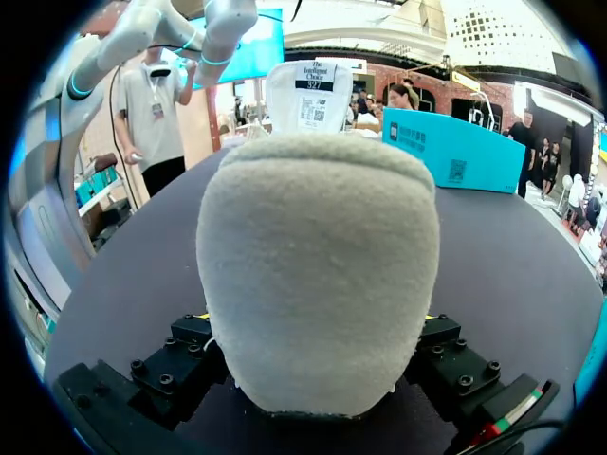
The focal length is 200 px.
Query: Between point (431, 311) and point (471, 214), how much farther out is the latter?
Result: Point (471, 214) is 0.115 meters farther back.
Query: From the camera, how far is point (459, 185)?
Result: It's about 0.320 meters away.
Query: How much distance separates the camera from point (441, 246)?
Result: It's roughly 0.192 meters from the lens.
